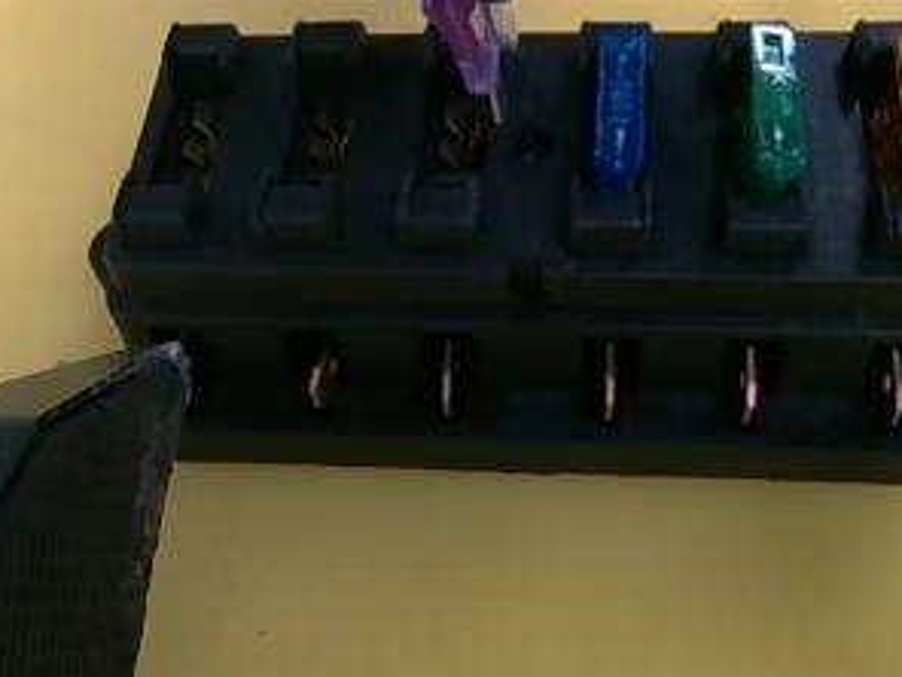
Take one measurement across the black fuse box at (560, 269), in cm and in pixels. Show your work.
Actual size: about 5.4 cm
Opposite edges: (560, 35), (560, 471)
Apparent size = 471 - 35 = 436 px
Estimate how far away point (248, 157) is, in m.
0.14
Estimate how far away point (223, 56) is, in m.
0.15
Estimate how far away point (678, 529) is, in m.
0.14
